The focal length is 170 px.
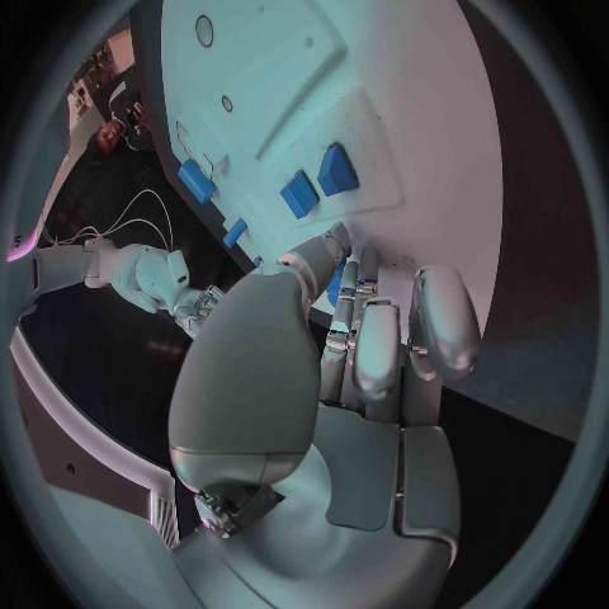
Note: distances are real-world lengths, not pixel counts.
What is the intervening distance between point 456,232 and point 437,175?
1.19 inches

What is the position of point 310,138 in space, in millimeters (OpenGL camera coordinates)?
(2, 81, -86)

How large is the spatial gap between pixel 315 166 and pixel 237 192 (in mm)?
154

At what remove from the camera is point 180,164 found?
0.834 ft

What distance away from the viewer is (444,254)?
88 millimetres

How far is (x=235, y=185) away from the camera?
0.197 m

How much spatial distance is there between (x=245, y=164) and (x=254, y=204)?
57 millimetres

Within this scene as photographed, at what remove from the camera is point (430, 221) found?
0.081 metres

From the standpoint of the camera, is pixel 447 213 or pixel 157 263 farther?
pixel 157 263

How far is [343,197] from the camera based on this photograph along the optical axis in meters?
0.108

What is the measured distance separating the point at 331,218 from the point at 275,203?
7.2 centimetres

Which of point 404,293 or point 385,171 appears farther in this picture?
point 404,293

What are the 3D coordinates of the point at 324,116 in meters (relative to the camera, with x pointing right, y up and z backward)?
(0.009, 0.081, -0.070)

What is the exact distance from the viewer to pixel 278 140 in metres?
0.106

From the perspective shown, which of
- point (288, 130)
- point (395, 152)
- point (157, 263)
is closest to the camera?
point (395, 152)

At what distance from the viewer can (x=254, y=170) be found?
0.151 meters

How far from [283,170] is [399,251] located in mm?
102

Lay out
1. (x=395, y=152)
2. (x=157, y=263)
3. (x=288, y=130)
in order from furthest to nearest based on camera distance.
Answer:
(x=157, y=263), (x=288, y=130), (x=395, y=152)

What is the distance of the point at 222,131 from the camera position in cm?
12.2

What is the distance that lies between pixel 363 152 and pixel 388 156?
13mm

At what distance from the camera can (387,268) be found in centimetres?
13.7

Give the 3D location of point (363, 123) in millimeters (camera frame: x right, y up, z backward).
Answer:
(27, 71, -63)

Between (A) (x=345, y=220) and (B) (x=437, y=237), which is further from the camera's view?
(A) (x=345, y=220)
